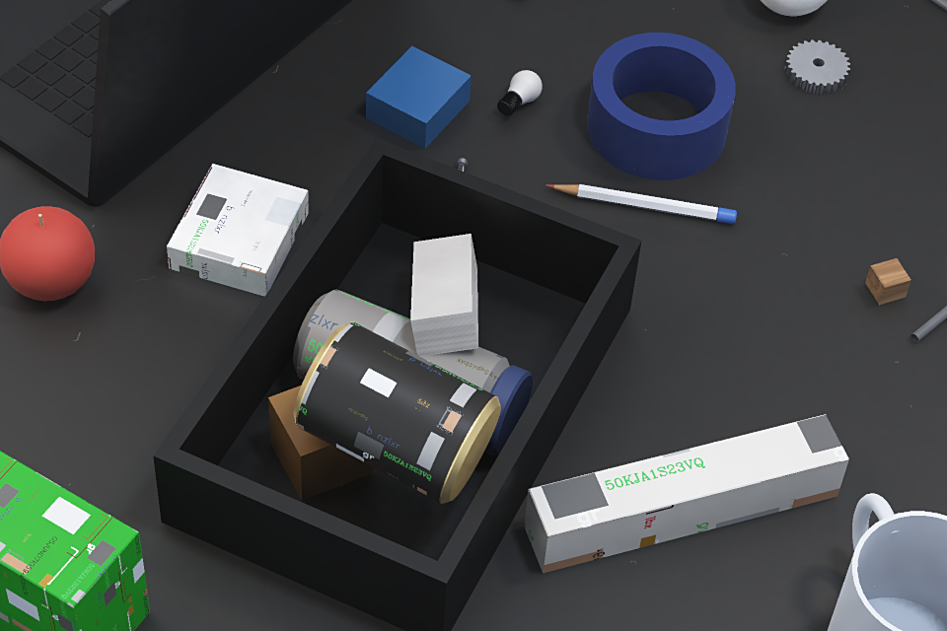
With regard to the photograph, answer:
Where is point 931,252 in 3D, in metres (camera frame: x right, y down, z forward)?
(0.329, -0.045, 1.562)

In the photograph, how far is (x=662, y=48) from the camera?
5.296 ft

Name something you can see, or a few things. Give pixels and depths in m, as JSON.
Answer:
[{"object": "block", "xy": [888, 281], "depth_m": 1.516}]

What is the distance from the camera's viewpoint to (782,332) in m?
1.511

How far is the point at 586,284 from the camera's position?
149.9 cm

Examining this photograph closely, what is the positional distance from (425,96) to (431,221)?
0.392ft

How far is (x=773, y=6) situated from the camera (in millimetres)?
1681

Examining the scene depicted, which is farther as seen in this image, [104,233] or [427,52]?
[427,52]

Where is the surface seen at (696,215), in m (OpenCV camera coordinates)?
(0.161, -0.072, 1.567)

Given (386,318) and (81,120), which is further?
(81,120)

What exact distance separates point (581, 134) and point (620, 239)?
182 millimetres

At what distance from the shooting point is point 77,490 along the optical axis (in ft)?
4.605

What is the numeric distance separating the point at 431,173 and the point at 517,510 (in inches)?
9.62

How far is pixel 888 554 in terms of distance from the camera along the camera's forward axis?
1334mm

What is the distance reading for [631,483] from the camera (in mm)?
1373

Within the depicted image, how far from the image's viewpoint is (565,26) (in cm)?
168.9

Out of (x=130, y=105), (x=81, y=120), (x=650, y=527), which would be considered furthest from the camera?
(x=81, y=120)

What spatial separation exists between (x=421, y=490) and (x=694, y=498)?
17.6 centimetres
